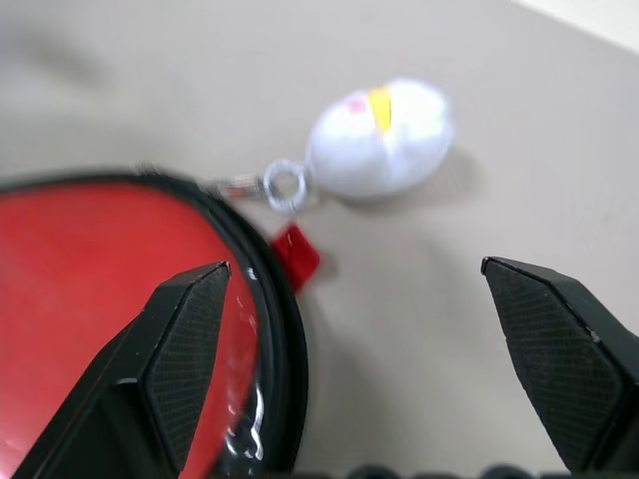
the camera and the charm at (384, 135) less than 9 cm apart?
nope

